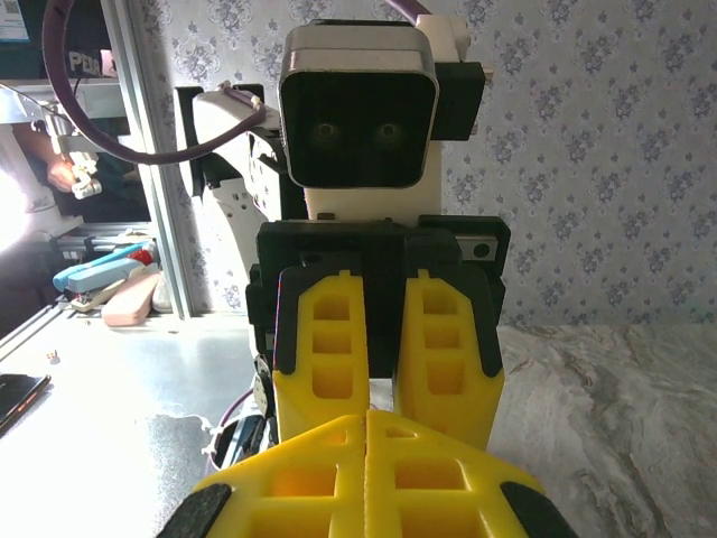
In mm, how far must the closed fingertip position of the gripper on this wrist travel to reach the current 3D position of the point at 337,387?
26

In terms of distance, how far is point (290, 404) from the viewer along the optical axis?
110mm

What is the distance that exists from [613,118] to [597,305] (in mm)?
328

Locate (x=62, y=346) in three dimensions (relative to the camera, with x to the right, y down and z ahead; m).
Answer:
(-0.493, 0.128, 0.718)

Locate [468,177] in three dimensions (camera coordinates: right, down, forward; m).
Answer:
(0.175, -0.147, 0.701)

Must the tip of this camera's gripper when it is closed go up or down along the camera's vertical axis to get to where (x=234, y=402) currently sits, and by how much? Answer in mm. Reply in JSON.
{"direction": "down", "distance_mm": 138}

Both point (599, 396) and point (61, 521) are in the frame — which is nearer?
point (61, 521)

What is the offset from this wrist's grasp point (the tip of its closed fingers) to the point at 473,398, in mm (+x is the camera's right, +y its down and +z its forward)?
(29, -2, 21)

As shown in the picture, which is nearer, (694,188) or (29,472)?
(29,472)

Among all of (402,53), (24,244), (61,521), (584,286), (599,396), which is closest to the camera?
(402,53)

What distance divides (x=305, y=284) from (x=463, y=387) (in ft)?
0.179

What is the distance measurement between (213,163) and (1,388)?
0.465 m

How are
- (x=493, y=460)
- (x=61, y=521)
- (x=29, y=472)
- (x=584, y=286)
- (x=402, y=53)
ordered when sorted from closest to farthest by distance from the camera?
(x=493, y=460)
(x=402, y=53)
(x=61, y=521)
(x=29, y=472)
(x=584, y=286)

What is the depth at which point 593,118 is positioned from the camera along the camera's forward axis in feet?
2.170

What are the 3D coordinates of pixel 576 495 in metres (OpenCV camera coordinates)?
(0.224, 0.234, 0.449)

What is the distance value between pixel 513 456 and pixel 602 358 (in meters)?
0.265

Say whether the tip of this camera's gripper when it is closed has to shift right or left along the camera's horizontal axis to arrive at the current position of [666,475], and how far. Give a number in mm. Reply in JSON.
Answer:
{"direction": "right", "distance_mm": 330}

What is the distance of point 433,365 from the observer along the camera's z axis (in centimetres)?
12.0

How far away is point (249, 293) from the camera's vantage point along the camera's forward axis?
0.549 feet

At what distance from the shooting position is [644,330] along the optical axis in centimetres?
72.4

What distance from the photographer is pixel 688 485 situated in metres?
0.456

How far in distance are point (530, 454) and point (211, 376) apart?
442 mm

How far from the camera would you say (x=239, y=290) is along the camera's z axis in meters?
0.793

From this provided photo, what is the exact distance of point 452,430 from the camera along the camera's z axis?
0.109 metres

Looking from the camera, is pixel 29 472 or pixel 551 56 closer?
pixel 29 472

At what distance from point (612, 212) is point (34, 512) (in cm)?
87.5

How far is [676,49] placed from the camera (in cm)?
62.3
